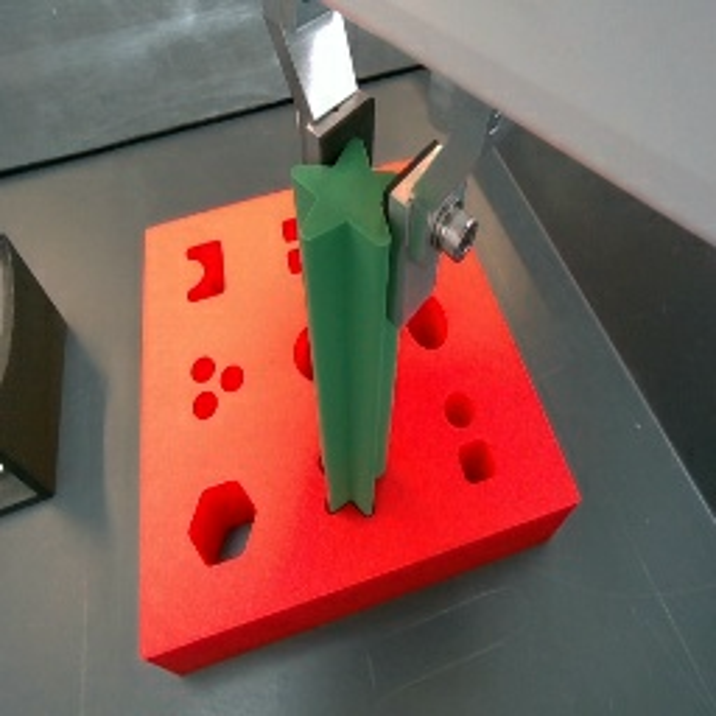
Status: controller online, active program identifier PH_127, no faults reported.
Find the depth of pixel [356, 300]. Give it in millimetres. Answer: approximately 136 millimetres
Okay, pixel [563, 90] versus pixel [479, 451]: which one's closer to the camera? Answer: pixel [563, 90]
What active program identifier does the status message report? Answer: PH_127
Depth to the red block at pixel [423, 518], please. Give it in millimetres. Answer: approximately 228 millimetres
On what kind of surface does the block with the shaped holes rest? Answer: A flat grey surface
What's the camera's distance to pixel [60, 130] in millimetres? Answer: approximately 444 millimetres
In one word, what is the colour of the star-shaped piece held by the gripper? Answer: Green
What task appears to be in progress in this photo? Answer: Inserting a shaped peg into a matching hole
